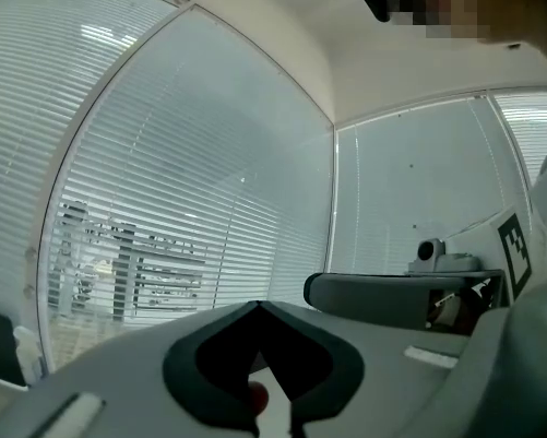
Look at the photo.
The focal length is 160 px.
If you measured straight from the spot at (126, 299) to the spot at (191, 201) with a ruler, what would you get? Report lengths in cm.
32.3 centimetres
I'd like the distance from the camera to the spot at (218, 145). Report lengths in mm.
505 millimetres
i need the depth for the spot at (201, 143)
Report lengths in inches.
18.1 inches
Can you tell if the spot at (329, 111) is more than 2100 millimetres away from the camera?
no
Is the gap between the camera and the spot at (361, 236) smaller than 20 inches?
no
